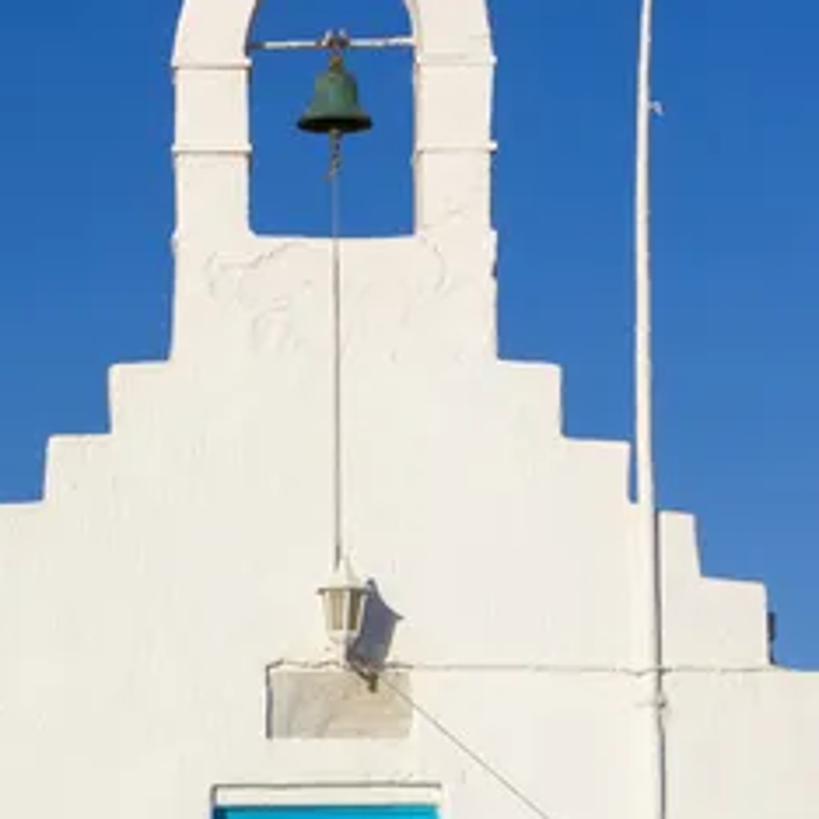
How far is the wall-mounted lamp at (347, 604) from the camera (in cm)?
853.9
